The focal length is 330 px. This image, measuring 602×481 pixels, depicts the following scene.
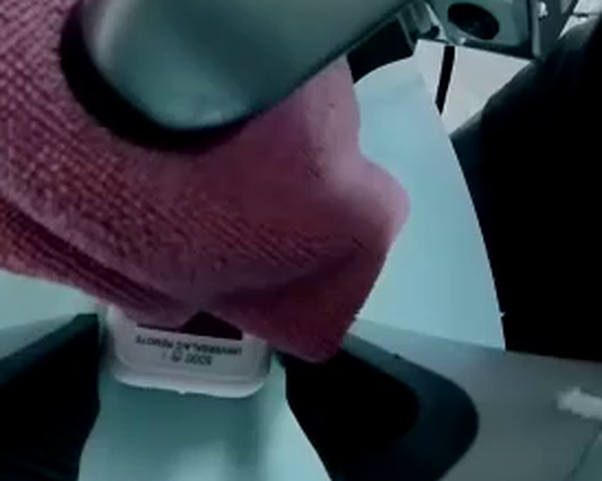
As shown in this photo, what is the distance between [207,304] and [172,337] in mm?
23

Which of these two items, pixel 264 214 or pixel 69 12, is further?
pixel 264 214

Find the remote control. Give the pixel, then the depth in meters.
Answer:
(187, 350), 0.088 meters

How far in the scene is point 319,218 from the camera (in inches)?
2.89

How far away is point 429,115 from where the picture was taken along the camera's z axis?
20.4 cm

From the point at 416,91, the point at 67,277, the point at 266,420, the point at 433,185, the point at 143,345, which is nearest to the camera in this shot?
the point at 67,277

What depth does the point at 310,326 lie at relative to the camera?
86mm

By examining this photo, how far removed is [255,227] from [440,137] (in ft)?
0.568

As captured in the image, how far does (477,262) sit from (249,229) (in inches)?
5.79

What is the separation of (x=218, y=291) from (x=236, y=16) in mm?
53

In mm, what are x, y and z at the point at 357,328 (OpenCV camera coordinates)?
(14, 22, 87)

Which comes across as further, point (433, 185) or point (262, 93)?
point (433, 185)

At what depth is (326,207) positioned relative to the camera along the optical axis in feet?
0.243

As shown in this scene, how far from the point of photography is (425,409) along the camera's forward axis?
0.047 meters

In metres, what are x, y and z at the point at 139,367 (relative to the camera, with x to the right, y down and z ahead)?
(-0.041, 0.037, 0.083)

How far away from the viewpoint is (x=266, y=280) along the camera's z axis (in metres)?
0.073

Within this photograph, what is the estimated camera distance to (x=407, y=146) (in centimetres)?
18.4

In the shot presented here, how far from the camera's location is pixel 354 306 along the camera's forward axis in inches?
3.50
